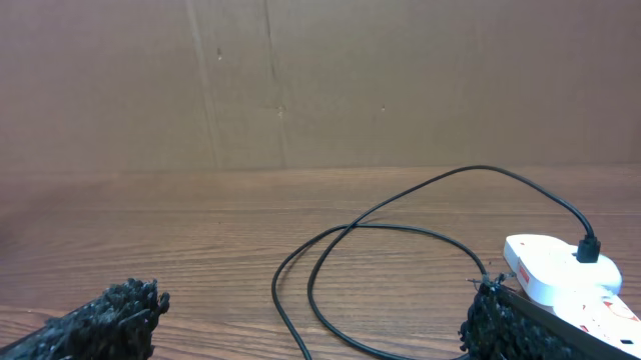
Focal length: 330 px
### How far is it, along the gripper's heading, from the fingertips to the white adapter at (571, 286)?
Estimated 133 mm.

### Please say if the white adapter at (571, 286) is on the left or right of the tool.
Going by the photo, right.

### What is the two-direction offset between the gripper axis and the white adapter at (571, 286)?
The gripper should go 208 mm to the right and 119 mm down.

